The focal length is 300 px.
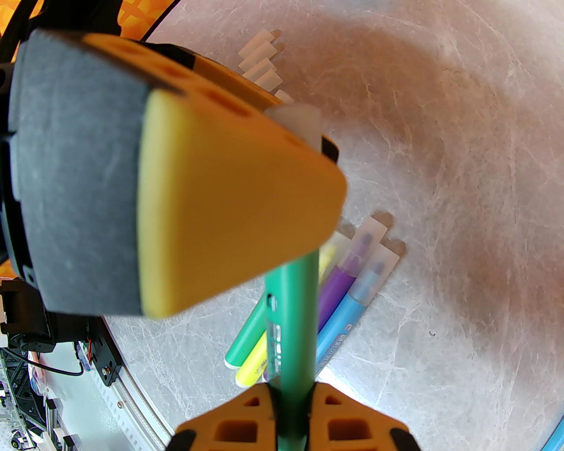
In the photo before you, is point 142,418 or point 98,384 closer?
point 142,418

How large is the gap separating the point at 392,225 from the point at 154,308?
158 millimetres

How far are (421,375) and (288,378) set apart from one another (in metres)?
0.121

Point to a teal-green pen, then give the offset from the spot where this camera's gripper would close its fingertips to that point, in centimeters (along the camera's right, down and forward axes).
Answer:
(293, 308), offset (0.0, -3.2, -1.7)

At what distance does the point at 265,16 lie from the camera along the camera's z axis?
9.50 inches

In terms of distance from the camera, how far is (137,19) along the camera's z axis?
35.3cm

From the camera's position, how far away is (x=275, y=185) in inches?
1.68

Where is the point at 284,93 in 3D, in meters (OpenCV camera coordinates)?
(0.000, -0.120, 0.218)

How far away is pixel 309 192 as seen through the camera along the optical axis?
0.048 meters

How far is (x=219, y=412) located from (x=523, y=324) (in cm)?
17.1

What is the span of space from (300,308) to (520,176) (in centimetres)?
16.6

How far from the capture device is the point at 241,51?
0.232m

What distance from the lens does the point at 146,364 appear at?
0.878 feet

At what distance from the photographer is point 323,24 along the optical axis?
0.683ft

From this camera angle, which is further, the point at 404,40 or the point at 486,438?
the point at 404,40

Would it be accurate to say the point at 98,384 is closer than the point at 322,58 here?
No

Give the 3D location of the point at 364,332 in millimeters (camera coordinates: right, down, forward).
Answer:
(50, 56, 174)

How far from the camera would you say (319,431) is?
6.2 cm
